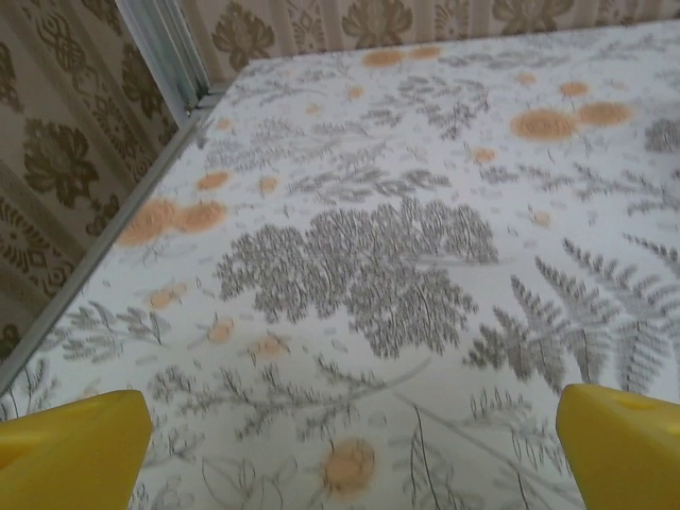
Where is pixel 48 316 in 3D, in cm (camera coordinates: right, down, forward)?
(-19.7, 4.0, 27.3)

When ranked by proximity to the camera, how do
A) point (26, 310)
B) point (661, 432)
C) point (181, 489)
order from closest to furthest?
point (661, 432) → point (181, 489) → point (26, 310)

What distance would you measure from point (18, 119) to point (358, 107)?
25.2cm

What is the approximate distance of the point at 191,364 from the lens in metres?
0.20

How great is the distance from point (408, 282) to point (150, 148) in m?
0.34

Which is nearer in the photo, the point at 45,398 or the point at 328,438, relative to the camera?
the point at 328,438

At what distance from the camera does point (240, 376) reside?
191 mm

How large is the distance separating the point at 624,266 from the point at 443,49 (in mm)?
279

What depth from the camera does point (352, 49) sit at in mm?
423

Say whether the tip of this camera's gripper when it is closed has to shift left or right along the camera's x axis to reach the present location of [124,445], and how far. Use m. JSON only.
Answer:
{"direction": "left", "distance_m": 0.048}

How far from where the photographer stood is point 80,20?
34.6 cm

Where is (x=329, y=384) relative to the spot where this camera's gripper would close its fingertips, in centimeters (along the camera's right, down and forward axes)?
(-0.8, 2.2, 8.8)

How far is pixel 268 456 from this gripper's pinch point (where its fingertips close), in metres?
0.09

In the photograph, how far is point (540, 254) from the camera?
0.687ft

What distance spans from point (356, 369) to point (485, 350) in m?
0.06

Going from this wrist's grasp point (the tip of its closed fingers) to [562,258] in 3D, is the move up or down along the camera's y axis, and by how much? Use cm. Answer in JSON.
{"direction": "up", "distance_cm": 3.3}

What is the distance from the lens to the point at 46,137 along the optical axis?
31.6 cm

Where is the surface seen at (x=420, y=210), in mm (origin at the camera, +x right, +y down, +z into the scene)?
(45, -27, 246)

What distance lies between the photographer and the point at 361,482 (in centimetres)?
15.3

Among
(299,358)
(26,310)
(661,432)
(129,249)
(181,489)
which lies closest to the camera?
(661,432)

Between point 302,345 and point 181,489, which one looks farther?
point 302,345

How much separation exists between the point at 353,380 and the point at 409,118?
0.21 metres

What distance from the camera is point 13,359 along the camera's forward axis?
255 mm

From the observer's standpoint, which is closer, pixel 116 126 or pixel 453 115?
pixel 453 115

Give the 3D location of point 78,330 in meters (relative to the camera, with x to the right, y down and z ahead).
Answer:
(-0.147, 0.042, 0.226)

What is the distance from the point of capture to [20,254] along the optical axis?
297 millimetres

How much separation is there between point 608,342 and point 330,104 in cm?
27.3
